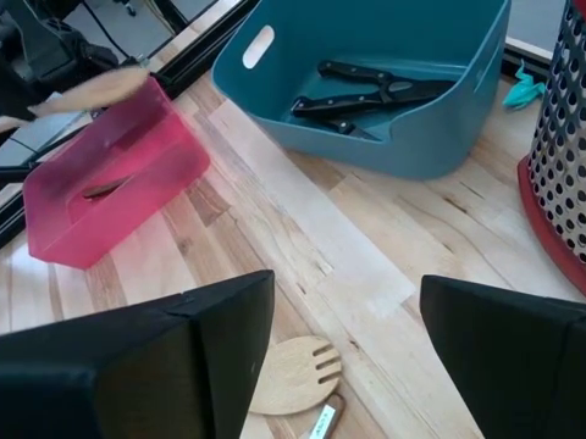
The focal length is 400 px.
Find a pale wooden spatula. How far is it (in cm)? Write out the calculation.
Position in the image: (300, 367)
Endpoints: (290, 413), (309, 336)
Size in pixels = √((309 - 290)² + (413 - 336)²) = 79 px
Real size ≈ 6.6 cm
Distance = focal length × real size / size in pixels = 400 × 6.6 / 79 = 33.4 cm
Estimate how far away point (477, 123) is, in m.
0.362
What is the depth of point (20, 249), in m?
0.629
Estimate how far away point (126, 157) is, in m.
0.629
